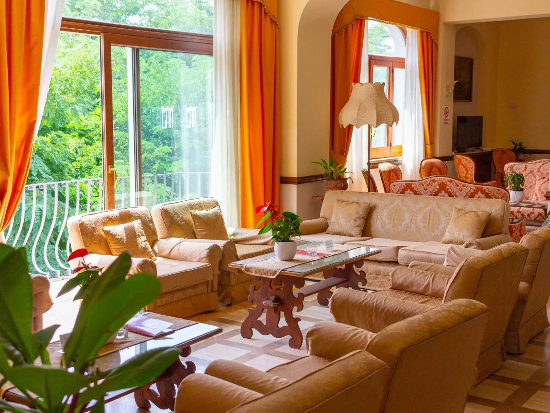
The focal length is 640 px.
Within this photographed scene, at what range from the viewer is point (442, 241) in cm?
572

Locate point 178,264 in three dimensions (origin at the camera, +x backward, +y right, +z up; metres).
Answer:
(-5.03, -0.75, -0.45)

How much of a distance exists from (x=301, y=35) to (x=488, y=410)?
15.4 ft

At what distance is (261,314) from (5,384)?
7.17ft

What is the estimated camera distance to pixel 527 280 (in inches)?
167

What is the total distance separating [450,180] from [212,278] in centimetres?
258

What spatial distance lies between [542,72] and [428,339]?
10.5m

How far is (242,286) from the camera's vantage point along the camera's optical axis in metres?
5.48

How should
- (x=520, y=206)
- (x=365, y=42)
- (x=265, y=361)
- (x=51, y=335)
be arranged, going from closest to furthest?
(x=51, y=335) < (x=265, y=361) < (x=520, y=206) < (x=365, y=42)

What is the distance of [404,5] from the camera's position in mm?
8701

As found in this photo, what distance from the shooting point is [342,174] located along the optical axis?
763 centimetres

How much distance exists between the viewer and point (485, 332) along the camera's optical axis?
3.57 meters

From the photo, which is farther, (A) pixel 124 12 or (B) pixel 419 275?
(A) pixel 124 12

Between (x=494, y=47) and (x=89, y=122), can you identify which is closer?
(x=89, y=122)

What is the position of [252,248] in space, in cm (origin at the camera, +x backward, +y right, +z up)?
(-569, -20, -37)

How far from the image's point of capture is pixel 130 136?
5807 millimetres

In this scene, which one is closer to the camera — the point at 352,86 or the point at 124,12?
the point at 124,12

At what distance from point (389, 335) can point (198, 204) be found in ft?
12.7

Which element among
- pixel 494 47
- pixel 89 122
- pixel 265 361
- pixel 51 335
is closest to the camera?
pixel 51 335

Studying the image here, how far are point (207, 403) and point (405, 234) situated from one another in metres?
4.22

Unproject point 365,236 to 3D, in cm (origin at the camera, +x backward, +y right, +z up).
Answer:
(-636, 90, -29)

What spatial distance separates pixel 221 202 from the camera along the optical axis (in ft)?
21.6

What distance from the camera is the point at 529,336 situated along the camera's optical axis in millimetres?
4505
